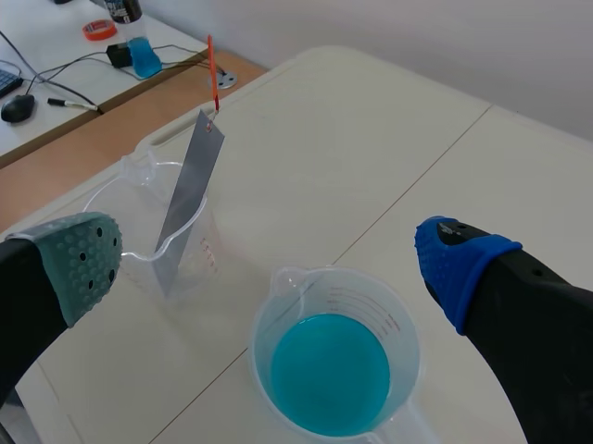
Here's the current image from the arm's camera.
[request] Compare the depth of point (290, 203) and point (268, 137); which is closer to the camera?
[reply] point (290, 203)
[request] Quick one: depth of point (402, 284)?
[reply] 31 centimeters
[request] What's the distance to point (463, 64) from the camera position?
[reply] 58 centimeters
[request] which of point (84, 158) and point (516, 15) does the camera see from farther away
[reply] point (84, 158)
[request] What's the range from the camera to point (44, 243)?
[reply] 8 centimeters
[request] need distance point (268, 137) to point (463, 64)
[reply] 37 centimeters
